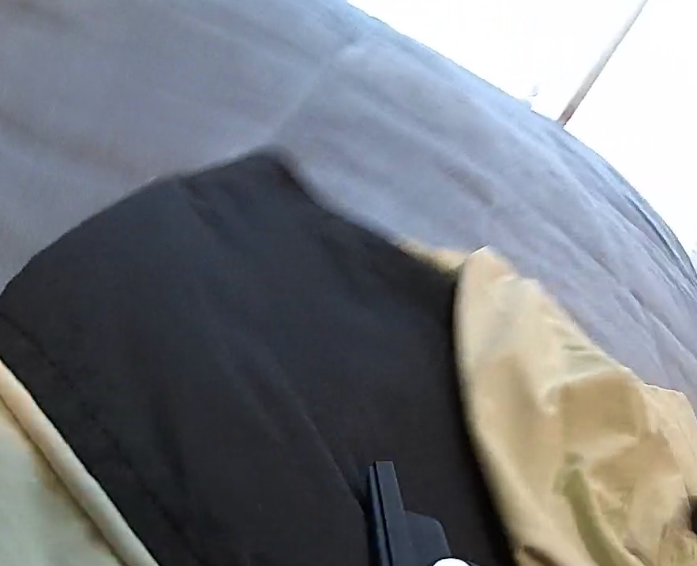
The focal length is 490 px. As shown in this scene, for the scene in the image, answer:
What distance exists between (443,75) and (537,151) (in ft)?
0.666

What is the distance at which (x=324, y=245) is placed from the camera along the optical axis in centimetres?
21.7

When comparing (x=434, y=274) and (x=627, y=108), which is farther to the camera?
(x=627, y=108)

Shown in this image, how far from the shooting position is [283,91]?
40.8cm

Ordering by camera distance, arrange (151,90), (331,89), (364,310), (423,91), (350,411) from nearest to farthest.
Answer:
(350,411), (364,310), (151,90), (331,89), (423,91)

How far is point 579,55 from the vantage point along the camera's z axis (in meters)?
1.080

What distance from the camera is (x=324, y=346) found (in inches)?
6.83

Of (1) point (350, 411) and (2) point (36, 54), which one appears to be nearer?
(1) point (350, 411)

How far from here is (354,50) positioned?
2.038ft

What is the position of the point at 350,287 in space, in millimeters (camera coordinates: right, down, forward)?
(1, 2, 206)

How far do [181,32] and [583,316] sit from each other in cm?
45.1

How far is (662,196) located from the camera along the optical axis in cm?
121.3

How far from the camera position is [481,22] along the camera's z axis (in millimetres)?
1138

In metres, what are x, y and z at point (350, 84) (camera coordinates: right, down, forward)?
(0.003, -0.220, 0.505)

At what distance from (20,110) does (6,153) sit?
4.9 centimetres

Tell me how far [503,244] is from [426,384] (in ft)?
0.805

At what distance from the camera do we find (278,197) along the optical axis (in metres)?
0.225

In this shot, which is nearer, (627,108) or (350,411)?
(350,411)

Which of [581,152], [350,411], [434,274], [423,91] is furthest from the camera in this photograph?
[581,152]

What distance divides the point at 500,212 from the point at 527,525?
1.139ft

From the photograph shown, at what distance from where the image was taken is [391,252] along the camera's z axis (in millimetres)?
238

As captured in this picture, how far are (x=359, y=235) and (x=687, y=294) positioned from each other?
0.800 m

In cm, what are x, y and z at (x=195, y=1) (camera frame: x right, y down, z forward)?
(-17.3, -33.9, 48.5)
